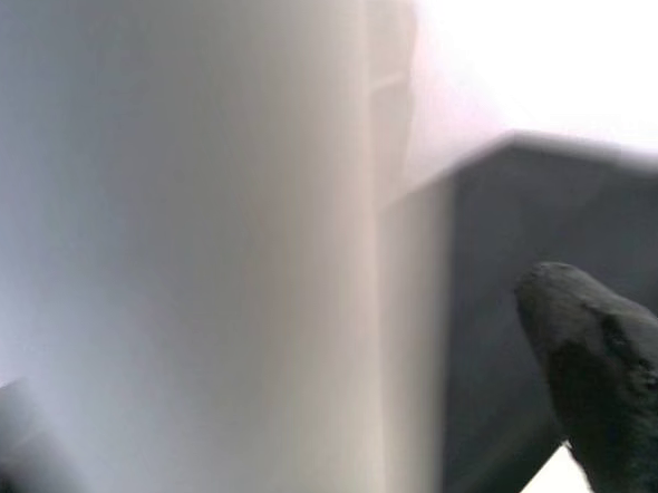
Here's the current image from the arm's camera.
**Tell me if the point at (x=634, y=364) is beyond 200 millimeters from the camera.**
no

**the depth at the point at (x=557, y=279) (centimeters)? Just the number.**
8.8

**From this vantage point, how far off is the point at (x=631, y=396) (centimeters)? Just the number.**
6.5

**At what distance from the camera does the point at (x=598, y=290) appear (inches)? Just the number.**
3.2

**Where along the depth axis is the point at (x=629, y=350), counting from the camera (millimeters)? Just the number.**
67

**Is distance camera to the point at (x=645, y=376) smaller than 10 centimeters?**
yes

